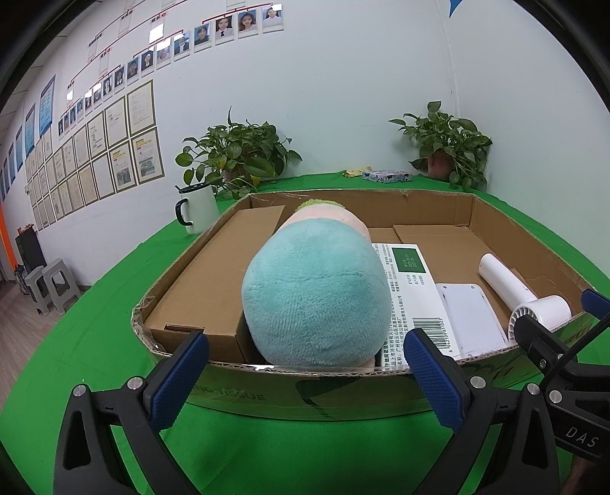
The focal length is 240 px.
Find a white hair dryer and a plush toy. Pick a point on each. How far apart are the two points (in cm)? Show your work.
White hair dryer: pixel (496, 277), depth ≈ 22.7 cm
Plush toy: pixel (316, 298), depth ≈ 11.0 cm
Difference in the image plane ≈ 23.8 cm
Depth difference = 22.7 - 11.0 = 11.7 cm
Straight-line distance = √(difference in the image plane² + depth difference²) = √(23.8² + 11.7²) = 26.5 cm
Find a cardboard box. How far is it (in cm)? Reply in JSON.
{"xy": [454, 229], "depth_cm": 40.9}
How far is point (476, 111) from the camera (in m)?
0.716
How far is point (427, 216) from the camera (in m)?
0.424
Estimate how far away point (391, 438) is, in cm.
12.6
